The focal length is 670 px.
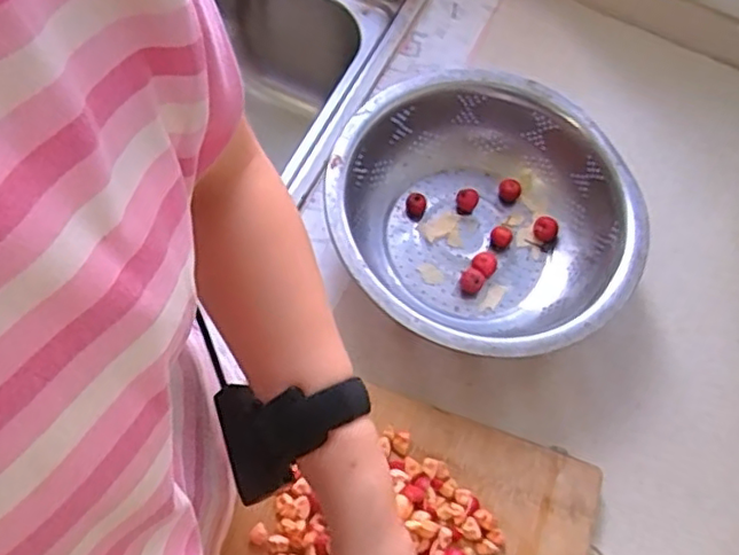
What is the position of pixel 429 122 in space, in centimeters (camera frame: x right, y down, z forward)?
(5.7, -14.9, 64.6)

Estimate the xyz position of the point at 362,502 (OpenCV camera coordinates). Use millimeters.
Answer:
(-4, 119, 355)

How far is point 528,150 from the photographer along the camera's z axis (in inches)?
25.90

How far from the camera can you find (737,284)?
2.137ft

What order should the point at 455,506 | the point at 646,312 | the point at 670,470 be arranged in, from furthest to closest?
the point at 646,312
the point at 670,470
the point at 455,506

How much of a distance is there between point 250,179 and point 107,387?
0.177m

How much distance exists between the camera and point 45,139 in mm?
198

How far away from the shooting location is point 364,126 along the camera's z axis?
592 mm

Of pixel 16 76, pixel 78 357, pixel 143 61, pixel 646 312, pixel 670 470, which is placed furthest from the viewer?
pixel 646 312

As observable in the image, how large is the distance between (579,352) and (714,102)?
0.369m

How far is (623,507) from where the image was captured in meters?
0.554

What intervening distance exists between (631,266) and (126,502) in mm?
452

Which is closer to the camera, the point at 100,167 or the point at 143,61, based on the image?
the point at 100,167

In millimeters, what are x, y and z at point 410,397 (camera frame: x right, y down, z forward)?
(34, 99, 554)

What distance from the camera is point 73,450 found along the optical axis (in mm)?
218

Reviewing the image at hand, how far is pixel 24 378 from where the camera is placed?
0.203 m

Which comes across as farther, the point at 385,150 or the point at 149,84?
the point at 385,150

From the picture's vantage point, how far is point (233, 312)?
37.0 centimetres

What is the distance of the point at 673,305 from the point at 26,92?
600mm

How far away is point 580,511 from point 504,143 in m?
0.344

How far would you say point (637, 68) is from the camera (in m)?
0.778

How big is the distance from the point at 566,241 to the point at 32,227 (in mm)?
529

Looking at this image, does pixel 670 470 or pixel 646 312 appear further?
pixel 646 312
